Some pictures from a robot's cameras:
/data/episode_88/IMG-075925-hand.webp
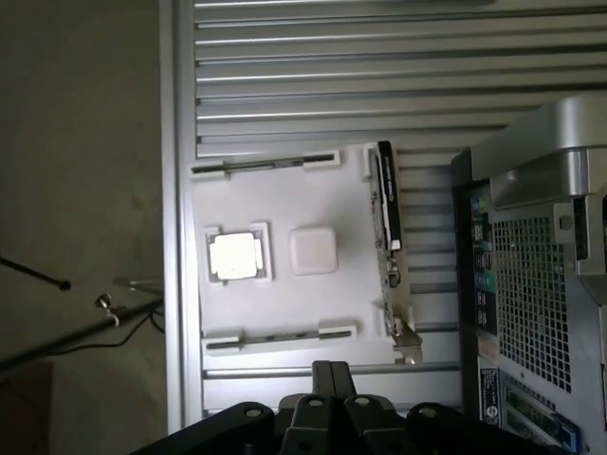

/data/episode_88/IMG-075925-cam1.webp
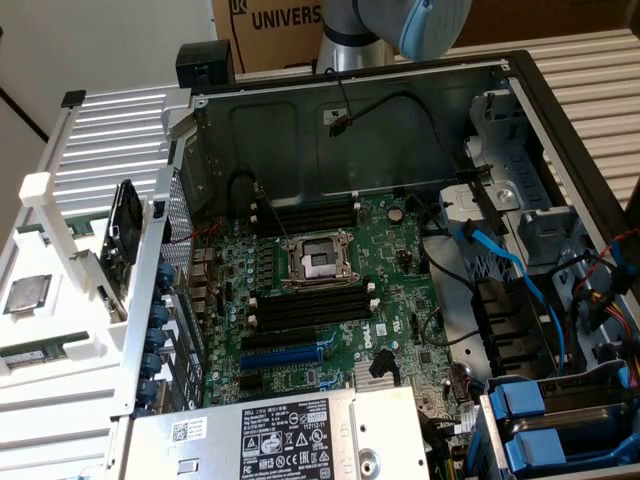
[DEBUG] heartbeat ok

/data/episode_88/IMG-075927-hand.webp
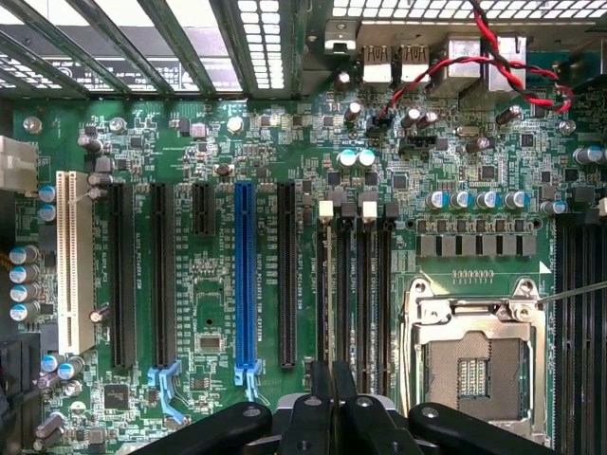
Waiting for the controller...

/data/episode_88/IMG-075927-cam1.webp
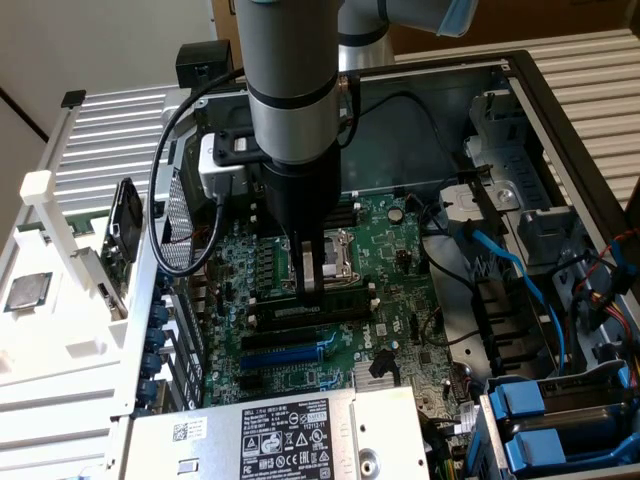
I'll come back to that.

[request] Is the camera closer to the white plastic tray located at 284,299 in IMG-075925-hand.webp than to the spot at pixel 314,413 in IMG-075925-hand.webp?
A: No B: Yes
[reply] A
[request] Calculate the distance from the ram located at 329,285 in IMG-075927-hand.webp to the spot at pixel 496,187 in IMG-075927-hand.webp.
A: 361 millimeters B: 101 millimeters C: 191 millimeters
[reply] B
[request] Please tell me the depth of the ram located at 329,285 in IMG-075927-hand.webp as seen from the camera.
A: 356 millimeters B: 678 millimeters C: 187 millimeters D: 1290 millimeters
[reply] C
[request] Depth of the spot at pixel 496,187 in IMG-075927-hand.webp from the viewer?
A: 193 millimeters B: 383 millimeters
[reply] A
